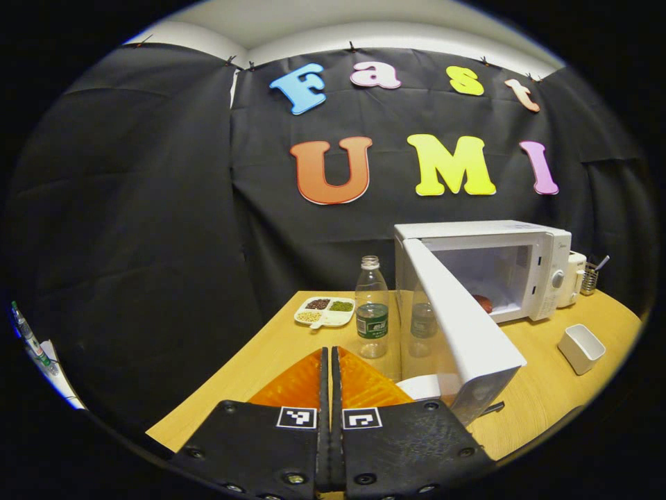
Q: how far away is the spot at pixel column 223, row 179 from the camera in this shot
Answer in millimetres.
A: 711 mm
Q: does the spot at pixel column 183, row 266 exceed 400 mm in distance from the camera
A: yes
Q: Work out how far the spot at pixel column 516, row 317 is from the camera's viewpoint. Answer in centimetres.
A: 35.3 cm
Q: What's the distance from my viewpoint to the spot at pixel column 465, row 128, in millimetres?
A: 653 mm
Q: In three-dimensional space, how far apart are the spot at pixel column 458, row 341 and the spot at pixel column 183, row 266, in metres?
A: 0.753 m
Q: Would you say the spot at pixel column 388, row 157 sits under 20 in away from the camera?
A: no
